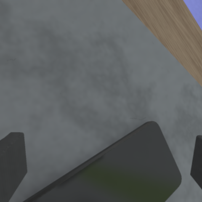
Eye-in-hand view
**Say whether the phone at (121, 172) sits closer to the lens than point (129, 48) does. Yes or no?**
yes

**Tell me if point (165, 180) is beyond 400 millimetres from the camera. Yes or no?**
no

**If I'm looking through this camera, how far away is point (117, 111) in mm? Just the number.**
168

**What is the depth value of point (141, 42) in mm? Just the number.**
204

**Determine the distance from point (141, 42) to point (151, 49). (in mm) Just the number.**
16

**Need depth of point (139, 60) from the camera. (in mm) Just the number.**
196

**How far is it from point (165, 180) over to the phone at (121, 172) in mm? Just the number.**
53

